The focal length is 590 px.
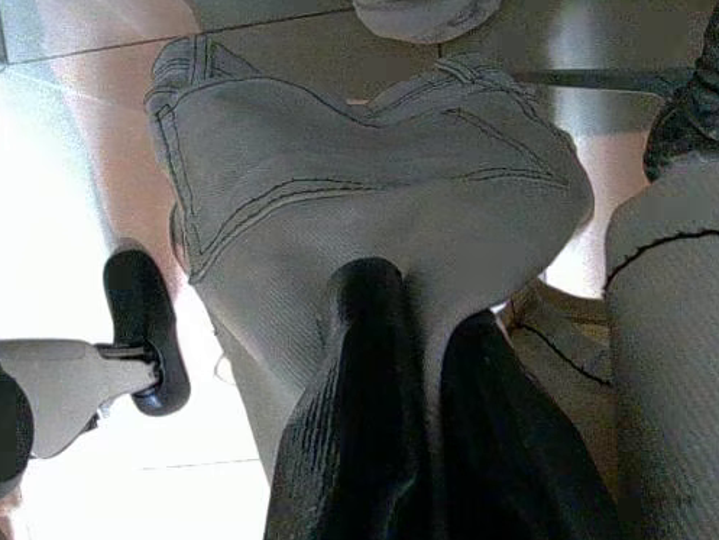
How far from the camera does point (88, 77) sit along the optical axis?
2.098ft

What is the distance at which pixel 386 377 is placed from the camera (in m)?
0.067

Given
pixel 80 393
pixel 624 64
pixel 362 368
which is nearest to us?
pixel 362 368

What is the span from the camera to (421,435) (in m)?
0.064

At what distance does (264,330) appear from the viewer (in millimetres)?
118

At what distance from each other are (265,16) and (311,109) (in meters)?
0.492

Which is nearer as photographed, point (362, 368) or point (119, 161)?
point (362, 368)

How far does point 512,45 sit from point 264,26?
0.868 ft

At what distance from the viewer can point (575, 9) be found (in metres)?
0.605

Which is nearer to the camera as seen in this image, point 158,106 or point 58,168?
point 158,106

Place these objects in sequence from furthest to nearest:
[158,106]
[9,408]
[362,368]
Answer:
1. [9,408]
2. [158,106]
3. [362,368]

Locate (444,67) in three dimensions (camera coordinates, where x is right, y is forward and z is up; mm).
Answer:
(29, 199, 69)

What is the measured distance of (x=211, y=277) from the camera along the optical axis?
0.136 meters

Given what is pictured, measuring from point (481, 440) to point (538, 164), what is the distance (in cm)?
10.7

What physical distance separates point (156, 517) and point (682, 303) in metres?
0.743

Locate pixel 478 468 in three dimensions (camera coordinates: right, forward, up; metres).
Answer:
(0.012, 0.061, -0.021)

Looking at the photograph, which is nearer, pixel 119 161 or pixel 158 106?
pixel 158 106

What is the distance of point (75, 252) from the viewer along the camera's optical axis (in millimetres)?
666

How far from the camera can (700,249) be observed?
8.2 centimetres

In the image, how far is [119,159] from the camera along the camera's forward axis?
0.647 m

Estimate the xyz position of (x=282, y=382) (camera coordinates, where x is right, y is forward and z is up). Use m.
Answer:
(-0.014, 0.110, -0.021)

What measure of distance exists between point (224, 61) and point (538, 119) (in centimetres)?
10.7

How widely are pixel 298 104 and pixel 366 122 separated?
0.022 m
